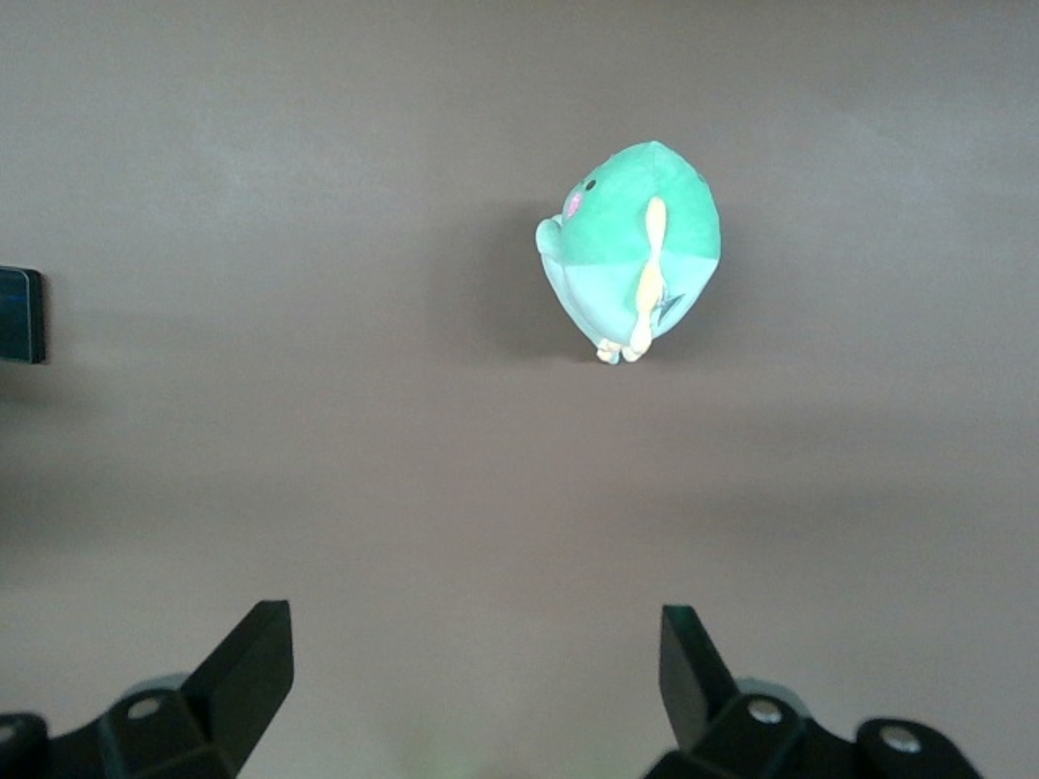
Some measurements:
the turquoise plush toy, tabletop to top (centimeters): 17.3
